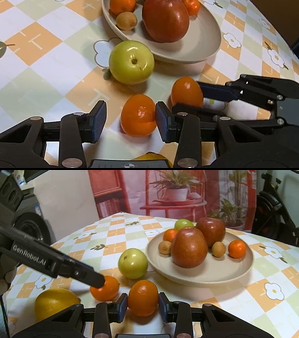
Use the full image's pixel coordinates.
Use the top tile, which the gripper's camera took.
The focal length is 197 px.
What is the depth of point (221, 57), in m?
0.30
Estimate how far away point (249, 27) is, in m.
0.40
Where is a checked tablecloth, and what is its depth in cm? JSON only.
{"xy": [2, 29], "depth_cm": 21.9}
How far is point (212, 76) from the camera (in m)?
0.26
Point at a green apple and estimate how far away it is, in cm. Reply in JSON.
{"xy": [132, 62], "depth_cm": 19.5}
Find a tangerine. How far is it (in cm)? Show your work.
Location: (139, 115)
Edges: (138, 94), (138, 137)
Span in pixels = 137 - 94 = 43 px
True span ≈ 3.9 cm
Distance = focal length · true span / span in pixels = 197 · 3.9 / 43 = 17.9 cm
